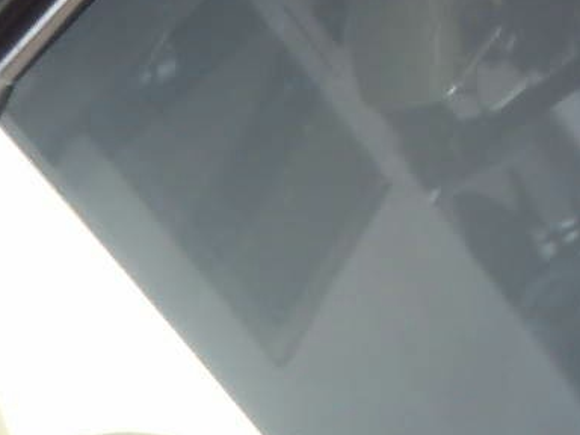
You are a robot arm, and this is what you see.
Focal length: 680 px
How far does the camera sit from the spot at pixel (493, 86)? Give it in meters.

I'd estimate 0.304 m.

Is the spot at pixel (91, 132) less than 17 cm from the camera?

no

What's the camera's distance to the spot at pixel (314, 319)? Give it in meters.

Estimated at 0.383 m.

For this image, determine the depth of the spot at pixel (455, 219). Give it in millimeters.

Around 335 mm.

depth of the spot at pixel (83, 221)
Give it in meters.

Its depth is about 0.403 m.

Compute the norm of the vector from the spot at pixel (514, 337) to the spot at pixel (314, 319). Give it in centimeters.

They're about 10.7 cm apart.

